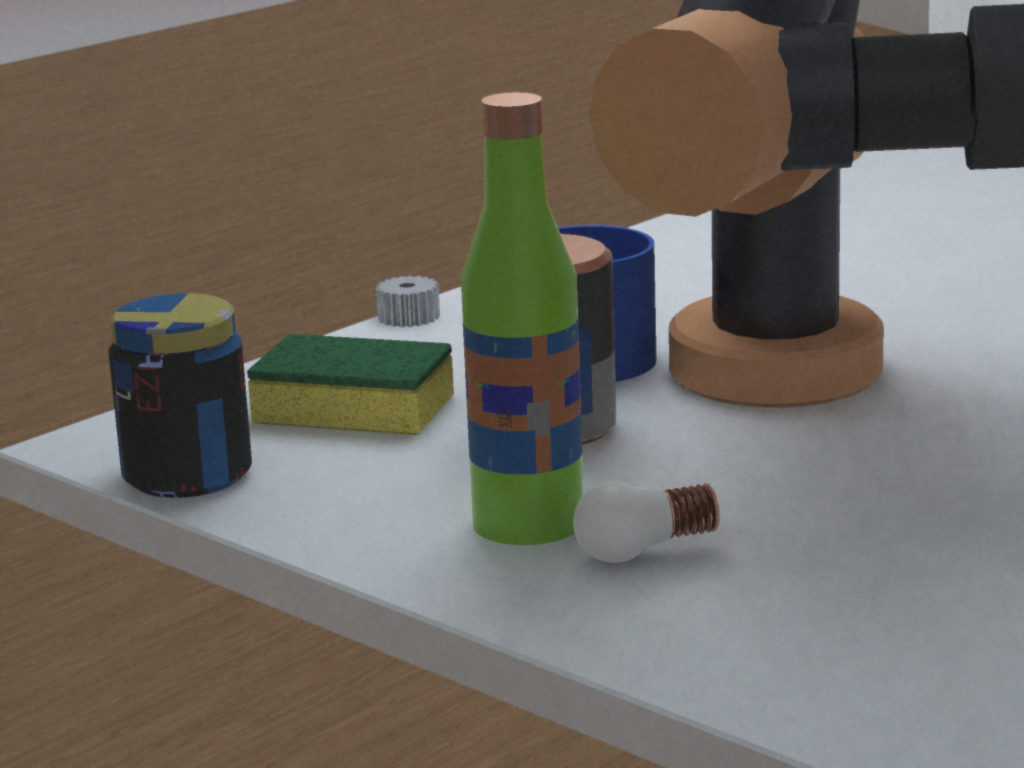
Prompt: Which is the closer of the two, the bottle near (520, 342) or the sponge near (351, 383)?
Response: the bottle

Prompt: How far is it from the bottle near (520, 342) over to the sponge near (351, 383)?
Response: 0.22 metres

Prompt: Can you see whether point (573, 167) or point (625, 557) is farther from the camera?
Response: point (573, 167)

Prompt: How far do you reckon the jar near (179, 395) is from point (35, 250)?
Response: 3.48 metres

